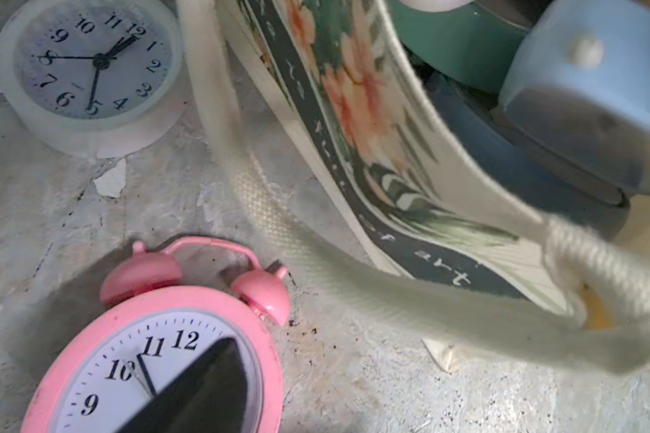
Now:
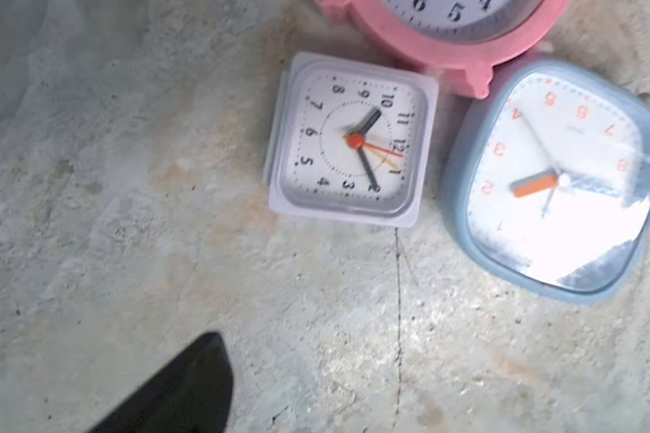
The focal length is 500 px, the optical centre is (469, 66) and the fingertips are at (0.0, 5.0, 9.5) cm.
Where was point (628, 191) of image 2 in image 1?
out of view
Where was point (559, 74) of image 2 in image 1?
out of view
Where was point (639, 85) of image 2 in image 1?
[387, 429]
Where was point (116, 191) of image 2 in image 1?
out of view
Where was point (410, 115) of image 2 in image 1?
out of view
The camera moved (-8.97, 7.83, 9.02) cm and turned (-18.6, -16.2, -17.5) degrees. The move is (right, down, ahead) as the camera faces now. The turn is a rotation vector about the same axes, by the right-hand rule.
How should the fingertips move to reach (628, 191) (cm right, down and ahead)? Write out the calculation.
In image 1: out of view, so can't triangulate
Depth ≈ 23.4 cm
Right of the camera ≈ 7.5 cm
Down from the camera ≈ 5.5 cm
Offset = (right, down, depth) − fingertips = (7.5, 5.5, 23.4) − (0.0, 5.0, 9.5) = (7.5, 0.5, 13.9) cm
Between the fingers? no
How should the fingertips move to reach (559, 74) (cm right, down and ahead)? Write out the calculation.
In image 1: out of view, so can't triangulate
Depth ≈ 21.8 cm
Right of the camera = (x − centre x) × depth / focal length = (559 − 469) × 21.8 / 500 = 3.9 cm
Down from the camera = (y − centre y) × depth / focal length = (74 − 66) × 21.8 / 500 = 0.3 cm
Offset = (right, down, depth) − fingertips = (3.9, 0.3, 21.8) − (0.0, 5.0, 9.5) = (3.9, -4.7, 12.3) cm
Between the fingers? no
